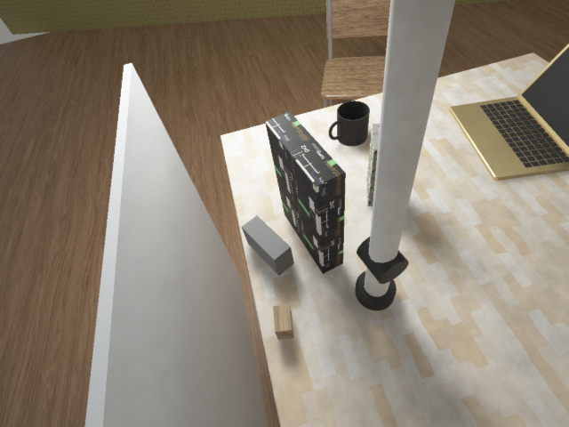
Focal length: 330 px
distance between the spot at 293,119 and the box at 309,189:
15.2 cm
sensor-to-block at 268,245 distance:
71.8 cm
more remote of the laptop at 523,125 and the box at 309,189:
the laptop
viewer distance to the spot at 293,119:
61.4 cm
